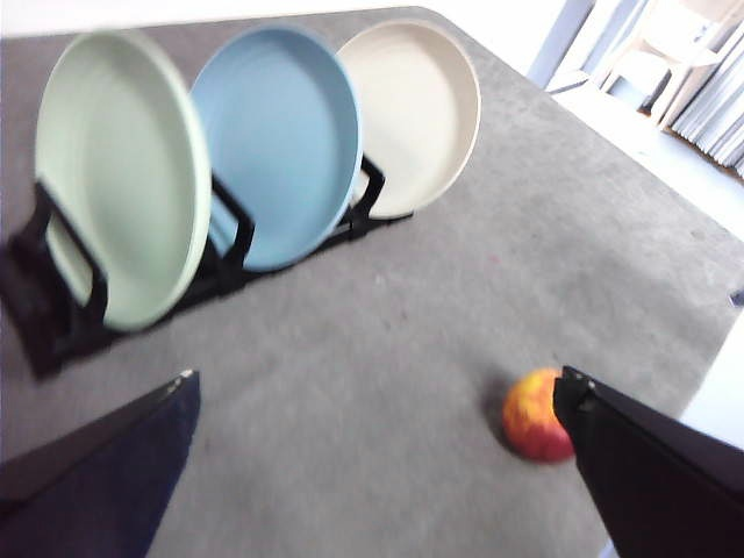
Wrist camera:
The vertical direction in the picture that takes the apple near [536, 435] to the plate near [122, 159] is up.
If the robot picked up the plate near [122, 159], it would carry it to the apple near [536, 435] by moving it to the right in the frame.
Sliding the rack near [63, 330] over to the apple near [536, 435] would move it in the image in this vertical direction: down.
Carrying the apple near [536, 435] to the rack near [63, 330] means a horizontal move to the left in the frame.
